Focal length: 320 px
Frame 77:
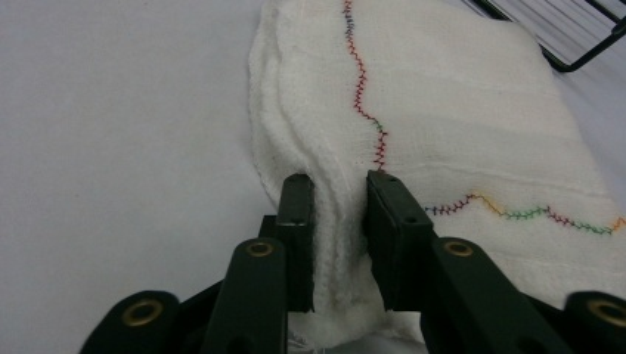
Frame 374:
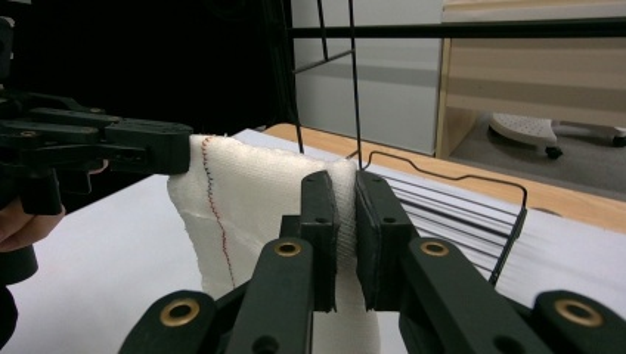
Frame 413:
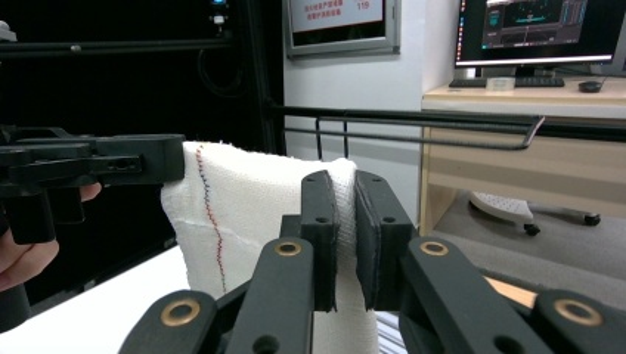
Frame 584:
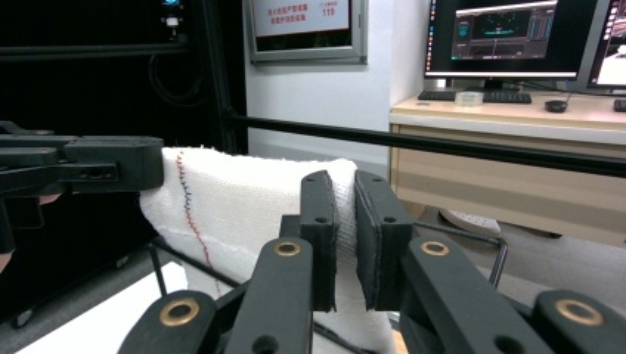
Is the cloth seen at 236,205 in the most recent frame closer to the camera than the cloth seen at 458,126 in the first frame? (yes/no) no
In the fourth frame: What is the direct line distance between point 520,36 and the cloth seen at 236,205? 62.8 inches
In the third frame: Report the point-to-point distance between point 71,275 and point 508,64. 85.6 inches
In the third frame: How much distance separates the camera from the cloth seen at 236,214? 6.3 inches
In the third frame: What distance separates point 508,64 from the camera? 58.9 inches
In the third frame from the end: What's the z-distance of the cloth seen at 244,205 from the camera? 5.9 inches
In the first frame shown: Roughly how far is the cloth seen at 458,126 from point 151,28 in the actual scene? 5.2 inches
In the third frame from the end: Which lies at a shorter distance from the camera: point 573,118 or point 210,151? point 210,151
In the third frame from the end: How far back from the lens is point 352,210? 3.9 inches
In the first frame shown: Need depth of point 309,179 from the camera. 3.5 inches
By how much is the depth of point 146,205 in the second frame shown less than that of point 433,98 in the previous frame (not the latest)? 33.9 inches
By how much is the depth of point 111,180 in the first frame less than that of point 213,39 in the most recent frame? 48.4 inches
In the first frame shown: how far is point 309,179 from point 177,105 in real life 2.7 inches
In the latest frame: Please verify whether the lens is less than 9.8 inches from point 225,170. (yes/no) yes
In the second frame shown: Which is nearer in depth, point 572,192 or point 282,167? point 282,167
